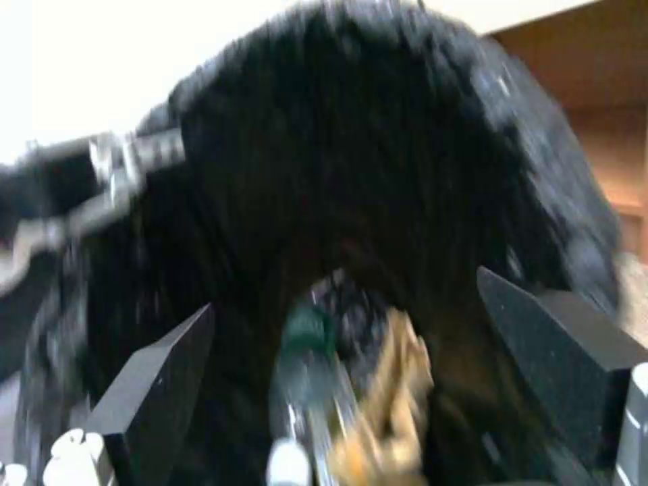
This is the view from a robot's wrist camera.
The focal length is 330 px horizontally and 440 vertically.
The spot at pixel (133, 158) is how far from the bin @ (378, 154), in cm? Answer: 16.5 centimetres
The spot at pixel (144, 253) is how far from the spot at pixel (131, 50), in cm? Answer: 32.1 centimetres
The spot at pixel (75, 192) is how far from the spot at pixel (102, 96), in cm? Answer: 32.6 centimetres
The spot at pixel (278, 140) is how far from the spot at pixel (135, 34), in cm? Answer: 32.8 centimetres
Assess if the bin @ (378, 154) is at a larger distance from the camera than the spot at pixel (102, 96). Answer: no
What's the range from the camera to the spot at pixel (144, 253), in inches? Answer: 9.3 inches
